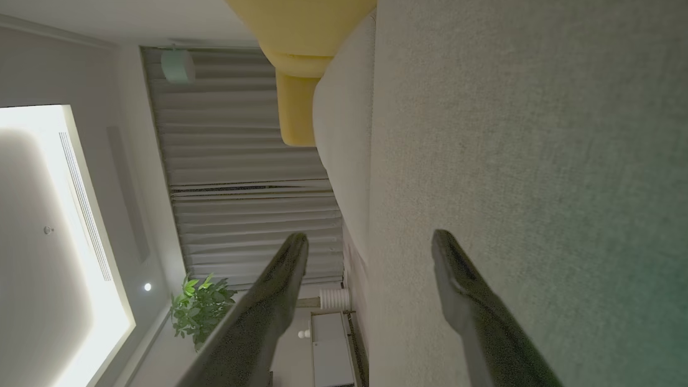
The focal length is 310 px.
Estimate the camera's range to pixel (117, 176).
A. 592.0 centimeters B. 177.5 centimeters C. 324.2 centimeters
C
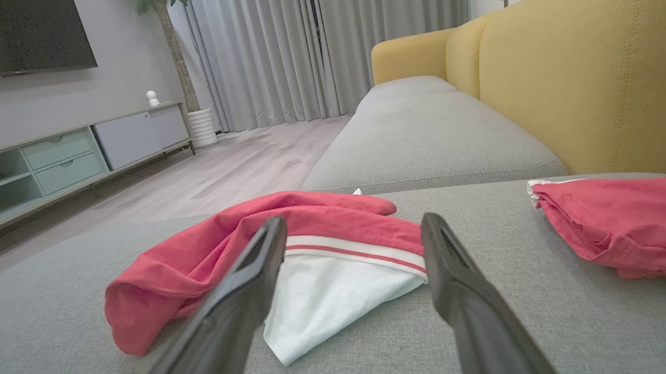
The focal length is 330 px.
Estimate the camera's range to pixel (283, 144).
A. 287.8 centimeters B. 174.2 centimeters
A
